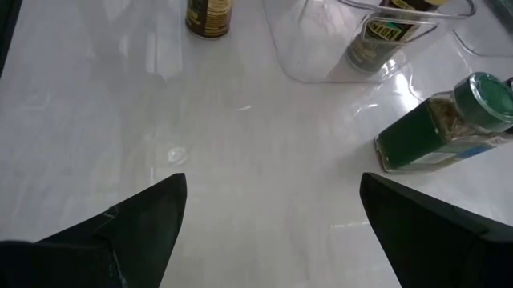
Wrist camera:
Which edge of the lid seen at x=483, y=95, left or right as the camera sees it, should a person grab to hold it at the end farthest from the gripper? Answer in JSON. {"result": "right"}
If the gripper pulled the lid sideways toward itself, which way would the lid slide, left or right, from the camera's view? Answer in JSON. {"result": "left"}
